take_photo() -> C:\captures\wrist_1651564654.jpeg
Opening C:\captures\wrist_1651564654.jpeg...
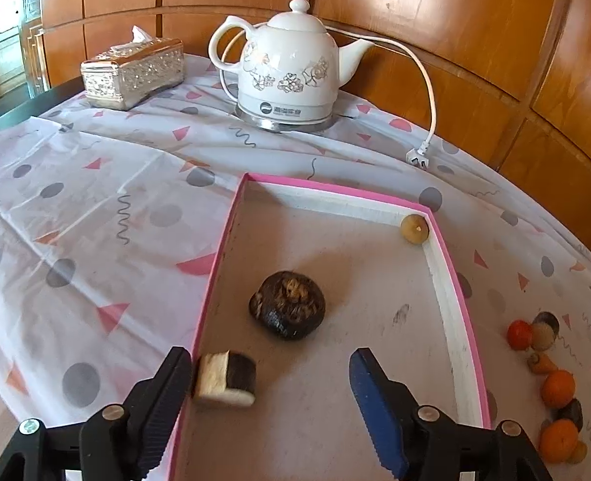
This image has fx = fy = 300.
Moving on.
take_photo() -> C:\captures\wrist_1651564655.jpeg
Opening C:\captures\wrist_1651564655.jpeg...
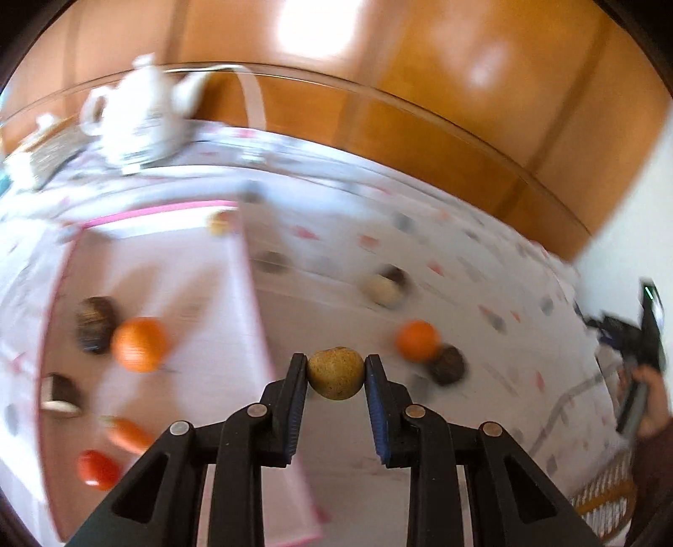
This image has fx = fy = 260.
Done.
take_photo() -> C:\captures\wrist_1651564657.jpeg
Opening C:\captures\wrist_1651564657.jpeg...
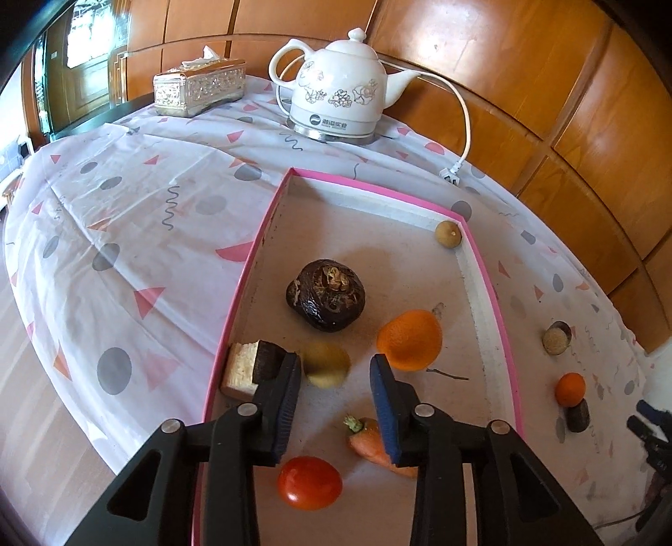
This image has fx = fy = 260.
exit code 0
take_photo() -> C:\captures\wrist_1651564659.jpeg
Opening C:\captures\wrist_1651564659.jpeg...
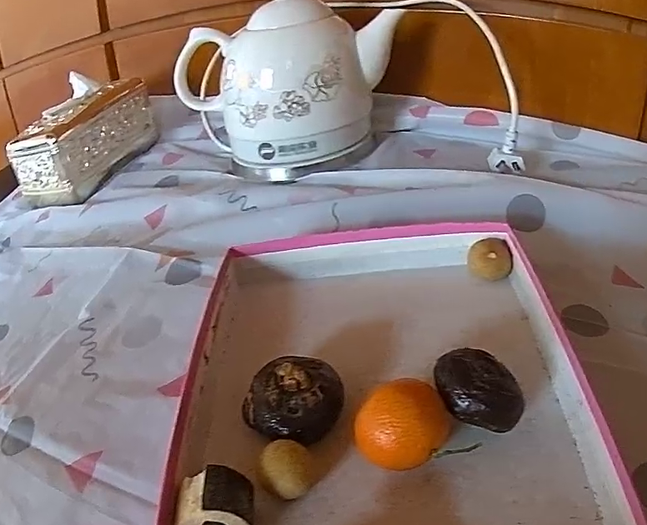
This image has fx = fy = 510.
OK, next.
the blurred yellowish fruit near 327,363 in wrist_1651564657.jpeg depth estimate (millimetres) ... 126
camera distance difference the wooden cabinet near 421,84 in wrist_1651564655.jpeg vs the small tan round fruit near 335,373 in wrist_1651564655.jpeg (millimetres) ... 207
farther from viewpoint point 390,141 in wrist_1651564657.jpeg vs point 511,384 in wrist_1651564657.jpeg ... point 390,141 in wrist_1651564657.jpeg
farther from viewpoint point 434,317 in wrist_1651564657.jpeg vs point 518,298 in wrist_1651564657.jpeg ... point 518,298 in wrist_1651564657.jpeg
